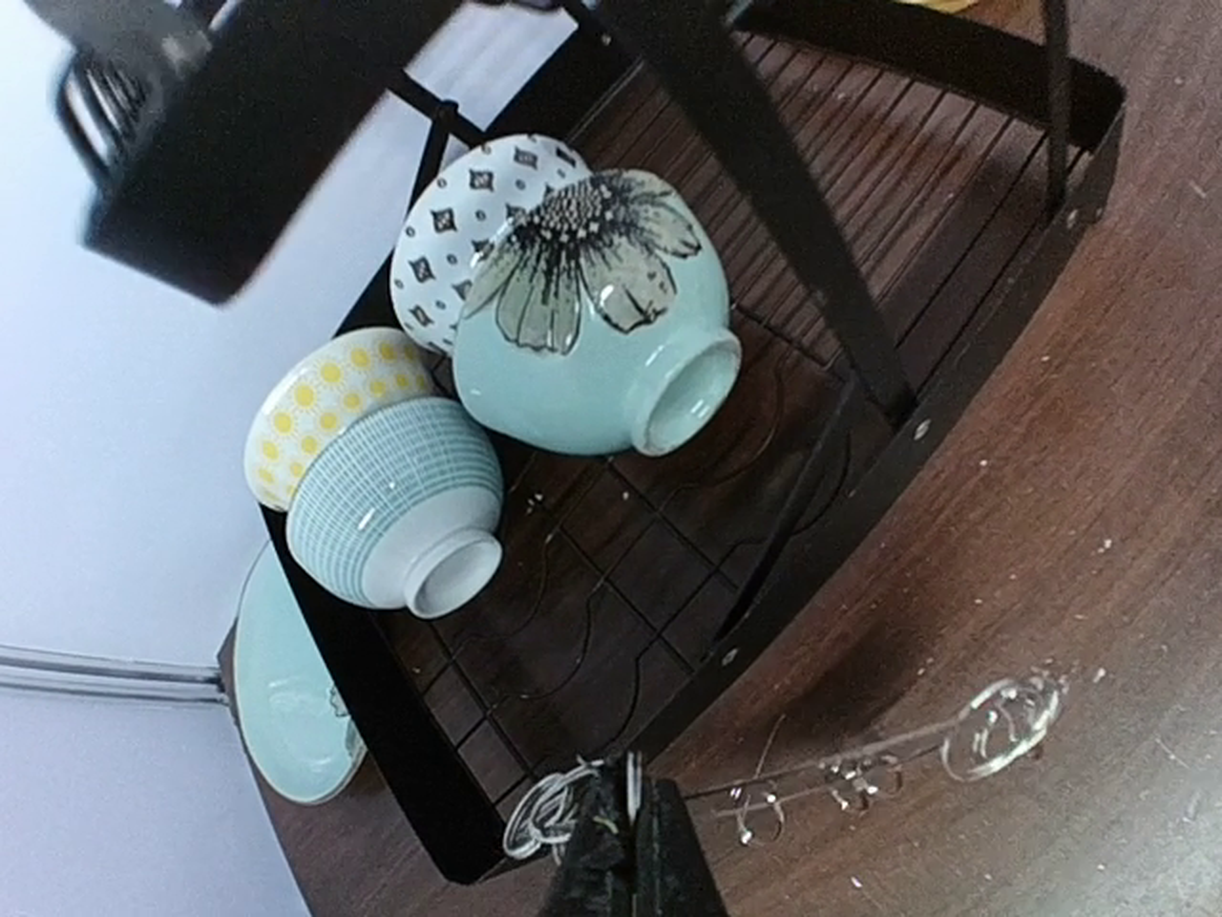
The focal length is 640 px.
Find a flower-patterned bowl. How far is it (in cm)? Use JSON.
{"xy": [596, 348], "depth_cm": 20.0}
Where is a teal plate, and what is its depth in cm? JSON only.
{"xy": [302, 744], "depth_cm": 37.6}
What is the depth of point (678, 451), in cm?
27.8
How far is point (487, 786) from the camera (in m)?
0.281
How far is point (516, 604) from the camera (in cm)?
30.2
